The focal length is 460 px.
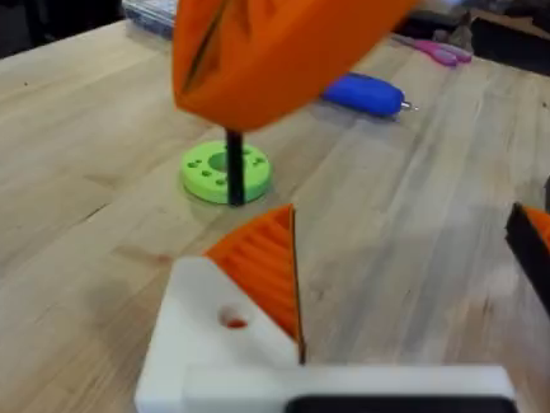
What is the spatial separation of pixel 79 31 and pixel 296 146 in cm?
233.3

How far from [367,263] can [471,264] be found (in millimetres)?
100

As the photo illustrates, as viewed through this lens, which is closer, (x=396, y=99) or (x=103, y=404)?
(x=103, y=404)

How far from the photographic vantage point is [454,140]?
1.975 feet

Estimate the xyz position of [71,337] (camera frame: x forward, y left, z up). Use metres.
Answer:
(0.319, 0.136, -0.088)

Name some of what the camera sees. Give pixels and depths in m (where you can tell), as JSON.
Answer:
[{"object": "thin dark screw", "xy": [233, 167]}, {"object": "blue screwdriver", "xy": [362, 93], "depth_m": 0.606}]

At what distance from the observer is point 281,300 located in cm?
16.5

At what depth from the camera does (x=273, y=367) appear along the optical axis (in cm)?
13.1

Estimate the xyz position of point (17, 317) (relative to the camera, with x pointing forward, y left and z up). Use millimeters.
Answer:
(327, 177, -76)

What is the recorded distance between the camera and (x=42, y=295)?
0.342 m

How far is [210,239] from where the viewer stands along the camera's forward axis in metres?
0.406

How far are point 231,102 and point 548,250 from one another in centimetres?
11.1

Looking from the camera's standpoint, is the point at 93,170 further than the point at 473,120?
No

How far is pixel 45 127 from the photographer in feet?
1.689

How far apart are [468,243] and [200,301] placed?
35.4 cm

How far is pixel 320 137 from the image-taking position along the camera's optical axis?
0.568 meters

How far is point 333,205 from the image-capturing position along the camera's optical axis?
465 millimetres

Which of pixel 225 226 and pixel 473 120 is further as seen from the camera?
pixel 473 120
